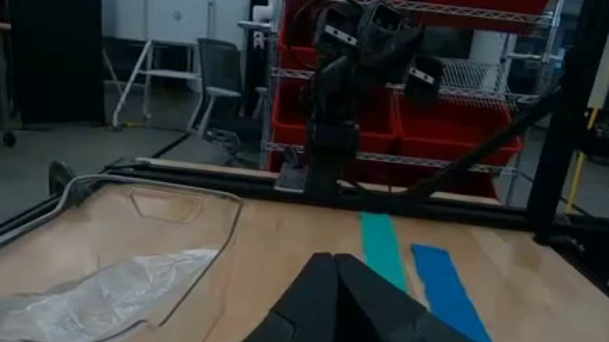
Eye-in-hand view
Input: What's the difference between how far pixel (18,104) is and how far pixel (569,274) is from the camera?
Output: ~3464 millimeters
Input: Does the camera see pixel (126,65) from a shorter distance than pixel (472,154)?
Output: nope
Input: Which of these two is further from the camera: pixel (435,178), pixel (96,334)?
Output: pixel (435,178)
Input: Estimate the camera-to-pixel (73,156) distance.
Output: ~3400 millimeters
